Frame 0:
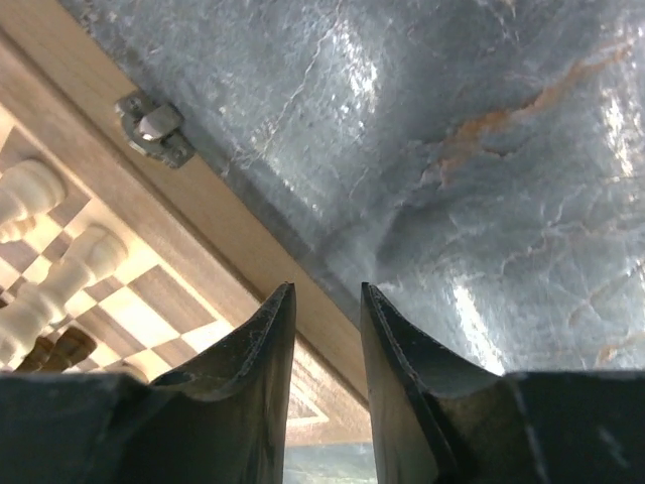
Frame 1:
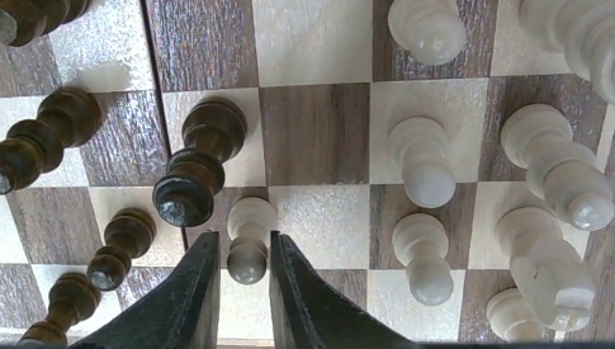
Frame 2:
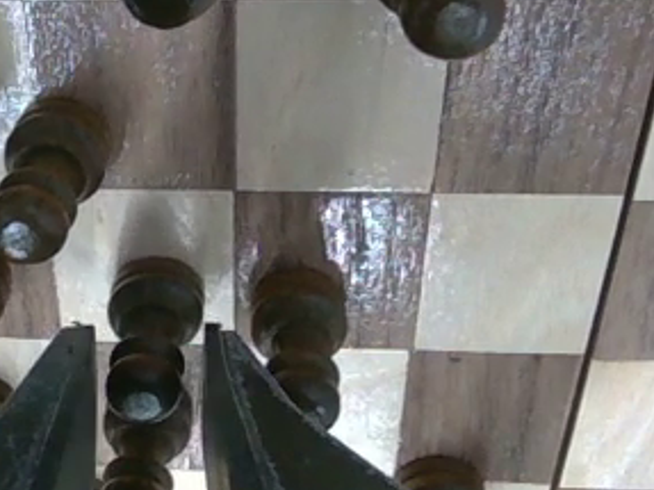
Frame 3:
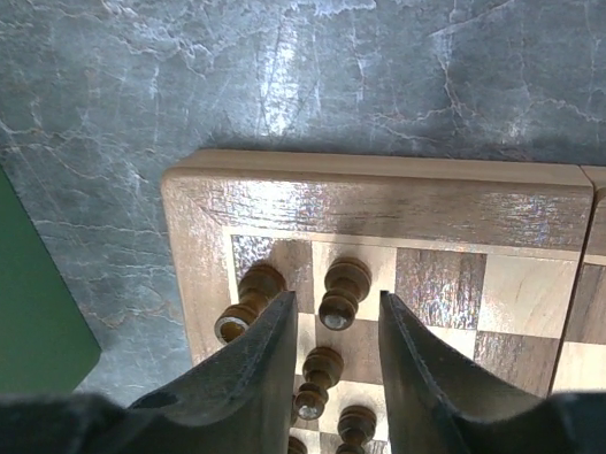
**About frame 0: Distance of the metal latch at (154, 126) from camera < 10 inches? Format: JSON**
{"answer": true}

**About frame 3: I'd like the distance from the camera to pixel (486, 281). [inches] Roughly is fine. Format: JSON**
{"answer_in": 6}

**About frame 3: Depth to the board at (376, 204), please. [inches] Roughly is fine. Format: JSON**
{"answer_in": 6}

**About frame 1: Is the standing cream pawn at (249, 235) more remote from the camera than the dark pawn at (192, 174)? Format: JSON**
{"answer": true}

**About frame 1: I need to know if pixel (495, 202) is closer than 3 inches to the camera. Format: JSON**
{"answer": false}

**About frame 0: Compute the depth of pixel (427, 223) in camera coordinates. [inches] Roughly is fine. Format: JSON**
{"answer_in": 5}

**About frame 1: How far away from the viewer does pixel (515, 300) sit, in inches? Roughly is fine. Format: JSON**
{"answer_in": 7}

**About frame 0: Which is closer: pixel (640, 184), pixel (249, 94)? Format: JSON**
{"answer": "pixel (640, 184)"}

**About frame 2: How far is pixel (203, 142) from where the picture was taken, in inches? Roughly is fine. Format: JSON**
{"answer_in": 6}

